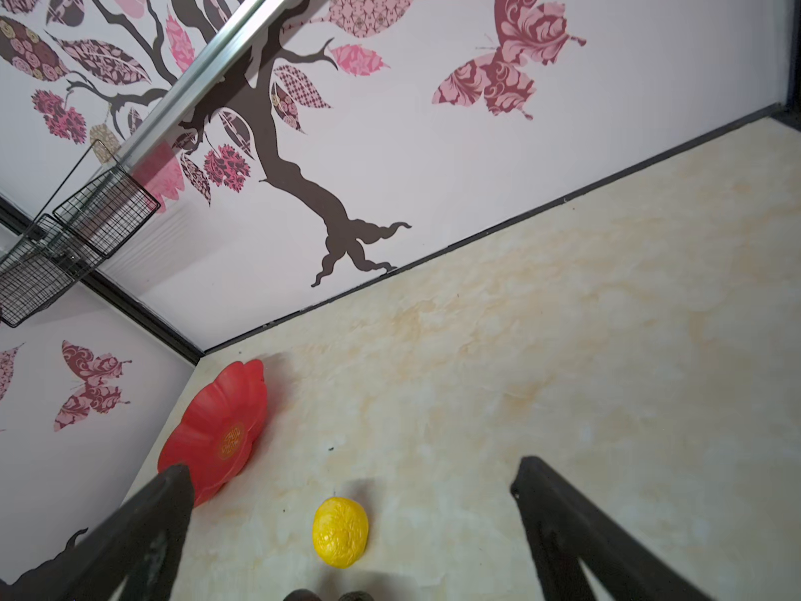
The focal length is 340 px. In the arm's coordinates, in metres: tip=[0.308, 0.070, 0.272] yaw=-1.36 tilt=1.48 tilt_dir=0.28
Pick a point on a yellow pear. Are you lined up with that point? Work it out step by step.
Yellow pear: pixel (340, 530)
Where the gripper would land if it went straight down: below the picture
Offset right in the picture: about -0.163 m
Offset up in the picture: about 0.102 m
Picture right, in the arm's axes = (cos(yaw), sin(yaw)) = (cos(-1.36), sin(-1.36)) = (0.209, -0.978)
Picture up, in the arm's axes = (-sin(yaw), cos(yaw)) = (0.978, 0.209)
Move = offset right * picture right + offset up * picture up = -0.163 * (0.209, -0.978) + 0.102 * (0.978, 0.209) = (0.066, 0.181) m
New position = tip + move = (0.308, 0.070) + (0.066, 0.181) = (0.374, 0.251) m
Distance to move = sqrt(0.066^2 + 0.181^2) = 0.193 m
Lined up (within 0.02 m)? 0.193 >= 0.02, so no
